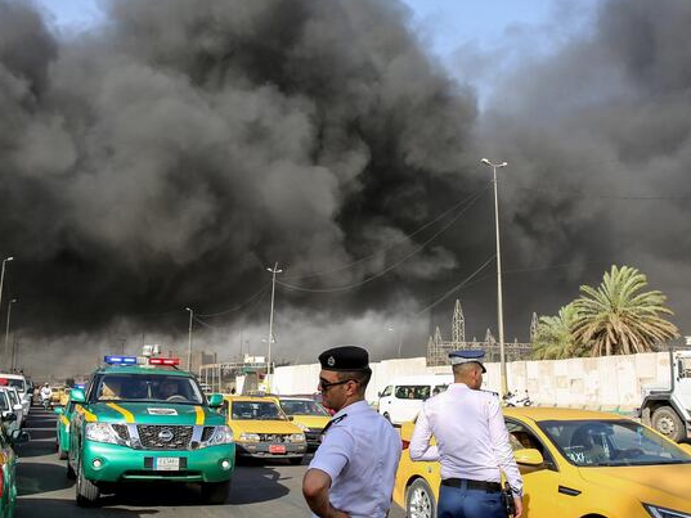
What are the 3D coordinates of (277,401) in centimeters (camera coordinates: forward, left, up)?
(1654, 156, -326)

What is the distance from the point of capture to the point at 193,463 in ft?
26.8

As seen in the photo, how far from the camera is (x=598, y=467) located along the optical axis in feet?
18.7

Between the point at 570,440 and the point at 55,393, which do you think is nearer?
the point at 570,440

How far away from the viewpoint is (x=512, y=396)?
2768 centimetres

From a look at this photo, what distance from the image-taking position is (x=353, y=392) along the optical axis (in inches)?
113

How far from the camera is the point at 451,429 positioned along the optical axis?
4508 mm

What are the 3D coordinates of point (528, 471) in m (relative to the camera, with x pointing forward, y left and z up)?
(5.99, -1.48, -1.72)

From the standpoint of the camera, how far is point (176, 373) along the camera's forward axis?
994 centimetres

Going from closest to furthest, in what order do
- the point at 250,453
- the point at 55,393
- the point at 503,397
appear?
1. the point at 250,453
2. the point at 503,397
3. the point at 55,393

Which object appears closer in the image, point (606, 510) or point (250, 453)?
point (606, 510)

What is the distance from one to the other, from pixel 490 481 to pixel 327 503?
1.99 m

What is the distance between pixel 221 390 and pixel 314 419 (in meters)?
50.9

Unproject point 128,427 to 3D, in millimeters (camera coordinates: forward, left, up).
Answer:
(8039, 2432, -1886)

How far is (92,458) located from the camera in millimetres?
7923

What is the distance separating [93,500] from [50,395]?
39630mm

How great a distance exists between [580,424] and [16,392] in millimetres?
18003

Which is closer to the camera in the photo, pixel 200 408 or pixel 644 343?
pixel 200 408

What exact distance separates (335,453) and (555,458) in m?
3.69

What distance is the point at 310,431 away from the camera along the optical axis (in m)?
16.3

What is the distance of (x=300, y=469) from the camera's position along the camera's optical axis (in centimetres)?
1373

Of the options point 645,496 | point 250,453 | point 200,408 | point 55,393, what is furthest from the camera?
point 55,393

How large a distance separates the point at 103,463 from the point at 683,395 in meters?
16.2
